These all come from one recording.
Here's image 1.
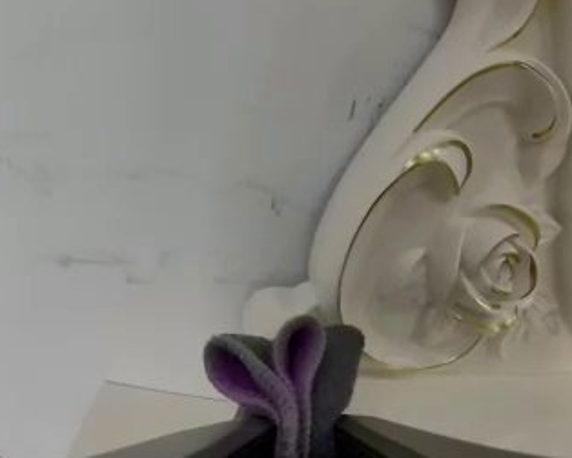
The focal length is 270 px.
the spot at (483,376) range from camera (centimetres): 17
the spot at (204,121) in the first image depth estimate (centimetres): 13
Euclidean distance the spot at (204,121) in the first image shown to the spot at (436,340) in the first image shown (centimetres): 18
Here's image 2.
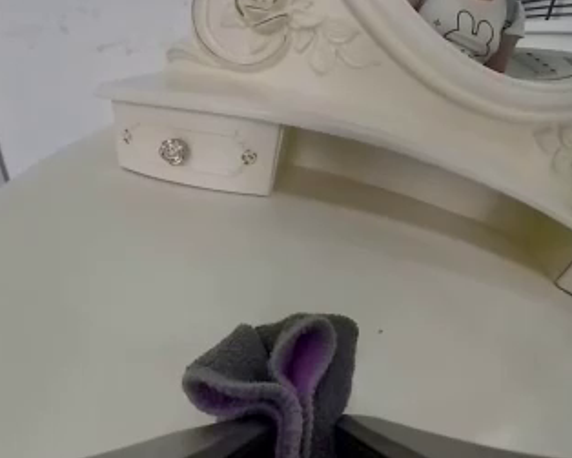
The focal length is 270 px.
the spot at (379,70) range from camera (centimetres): 29
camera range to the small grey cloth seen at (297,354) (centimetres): 10
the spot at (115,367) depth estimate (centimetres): 12
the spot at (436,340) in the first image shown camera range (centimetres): 14
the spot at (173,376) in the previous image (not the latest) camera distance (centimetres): 19
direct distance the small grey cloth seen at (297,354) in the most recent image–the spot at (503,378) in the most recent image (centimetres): 17
